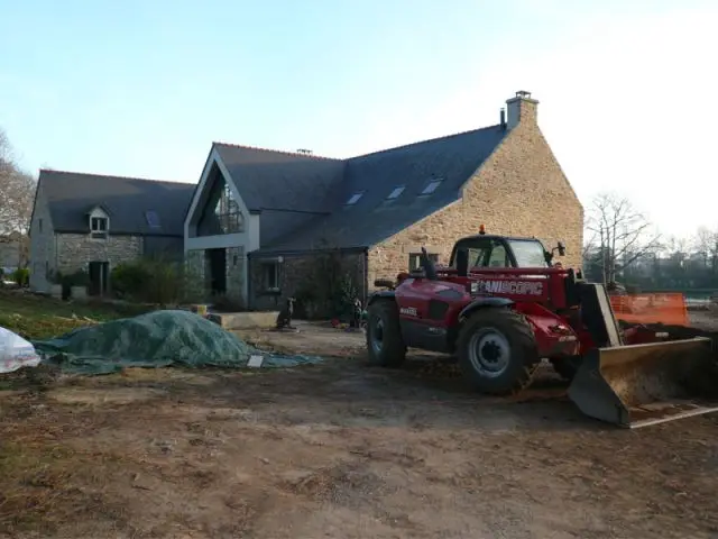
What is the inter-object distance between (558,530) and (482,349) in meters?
4.14

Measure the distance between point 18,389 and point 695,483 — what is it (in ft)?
25.2

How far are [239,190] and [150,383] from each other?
1837 cm

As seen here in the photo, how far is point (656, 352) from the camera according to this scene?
7477mm

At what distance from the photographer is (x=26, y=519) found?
13.1 ft

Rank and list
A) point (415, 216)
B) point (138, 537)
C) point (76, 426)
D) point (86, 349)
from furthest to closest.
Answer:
point (415, 216) > point (86, 349) > point (76, 426) > point (138, 537)

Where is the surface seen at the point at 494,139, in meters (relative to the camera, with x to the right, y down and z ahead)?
(5.14, -4.93, 24.52)

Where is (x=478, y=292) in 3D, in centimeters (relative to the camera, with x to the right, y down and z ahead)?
(165, 32, 889)

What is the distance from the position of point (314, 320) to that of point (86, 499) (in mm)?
16876

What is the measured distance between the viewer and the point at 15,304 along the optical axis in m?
22.0

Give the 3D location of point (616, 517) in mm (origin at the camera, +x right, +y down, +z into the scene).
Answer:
(1745, 1677, 4371)

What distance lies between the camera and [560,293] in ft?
27.0

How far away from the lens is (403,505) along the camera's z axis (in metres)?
4.51

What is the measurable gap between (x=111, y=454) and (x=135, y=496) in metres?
1.08

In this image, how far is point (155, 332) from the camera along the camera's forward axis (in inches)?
424

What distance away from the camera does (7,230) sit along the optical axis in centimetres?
4500

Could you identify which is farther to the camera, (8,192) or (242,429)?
(8,192)

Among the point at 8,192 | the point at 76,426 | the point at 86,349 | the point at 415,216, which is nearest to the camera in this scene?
the point at 76,426

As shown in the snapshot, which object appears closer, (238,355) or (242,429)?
(242,429)

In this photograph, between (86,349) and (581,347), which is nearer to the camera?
(581,347)

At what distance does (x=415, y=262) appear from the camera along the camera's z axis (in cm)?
2153

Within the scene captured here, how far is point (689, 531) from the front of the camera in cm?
415

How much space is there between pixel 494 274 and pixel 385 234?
12.2 metres
